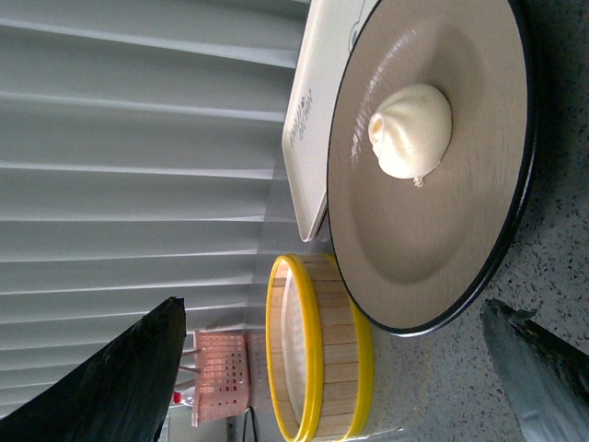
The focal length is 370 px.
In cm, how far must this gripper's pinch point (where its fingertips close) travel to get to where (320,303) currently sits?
26.4

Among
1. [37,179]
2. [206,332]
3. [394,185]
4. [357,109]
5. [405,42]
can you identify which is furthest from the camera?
[206,332]

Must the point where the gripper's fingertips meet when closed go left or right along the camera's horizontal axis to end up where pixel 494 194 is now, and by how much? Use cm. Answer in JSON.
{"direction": "right", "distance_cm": 7.8}

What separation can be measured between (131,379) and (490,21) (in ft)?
0.62

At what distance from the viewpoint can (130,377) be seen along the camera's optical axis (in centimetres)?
7.2

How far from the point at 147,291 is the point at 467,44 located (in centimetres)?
111.0

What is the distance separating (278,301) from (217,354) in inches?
30.20

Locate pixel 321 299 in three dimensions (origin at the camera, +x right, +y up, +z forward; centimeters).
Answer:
(2.6, -7.3, 36.1)

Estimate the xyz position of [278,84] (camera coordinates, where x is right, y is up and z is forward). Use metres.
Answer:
(-0.033, 0.281, 0.726)

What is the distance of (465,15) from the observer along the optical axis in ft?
0.59

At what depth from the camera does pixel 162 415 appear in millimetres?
89

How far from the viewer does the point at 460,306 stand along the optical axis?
6.45 inches

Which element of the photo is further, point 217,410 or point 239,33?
point 217,410

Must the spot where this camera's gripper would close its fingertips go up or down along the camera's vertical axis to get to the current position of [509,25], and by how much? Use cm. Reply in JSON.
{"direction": "up", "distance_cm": 10.2}

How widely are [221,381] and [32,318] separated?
58.7 centimetres

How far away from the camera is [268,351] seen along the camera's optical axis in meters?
0.53

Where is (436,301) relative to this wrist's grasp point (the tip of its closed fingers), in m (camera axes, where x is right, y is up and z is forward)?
(0.065, -0.016, 0.086)

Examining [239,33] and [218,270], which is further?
[218,270]

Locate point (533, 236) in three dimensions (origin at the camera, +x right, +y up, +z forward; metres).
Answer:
(0.120, -0.005, 0.183)

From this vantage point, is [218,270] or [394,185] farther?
[218,270]

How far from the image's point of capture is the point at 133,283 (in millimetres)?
1063

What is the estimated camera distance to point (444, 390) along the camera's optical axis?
0.25 m

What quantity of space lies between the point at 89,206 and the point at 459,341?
0.82m

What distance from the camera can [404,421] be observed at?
0.29 m

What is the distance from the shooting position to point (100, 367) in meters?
0.07

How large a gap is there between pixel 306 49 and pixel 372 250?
414mm

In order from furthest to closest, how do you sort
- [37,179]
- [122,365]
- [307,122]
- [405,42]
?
[37,179] > [307,122] > [405,42] > [122,365]
